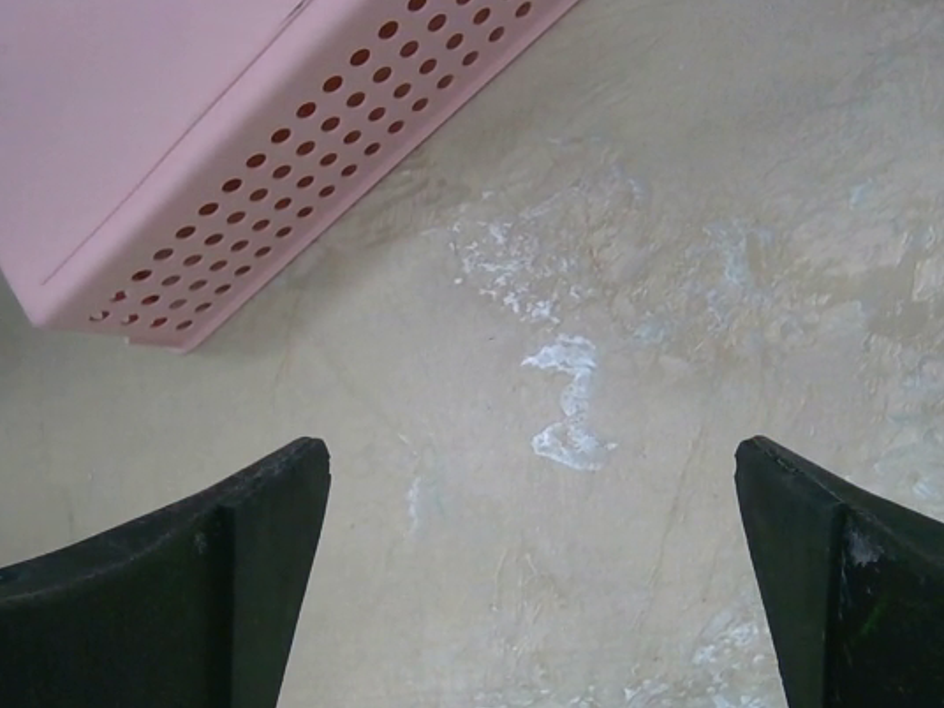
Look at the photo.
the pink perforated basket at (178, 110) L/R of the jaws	Left
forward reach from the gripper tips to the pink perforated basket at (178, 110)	161 mm
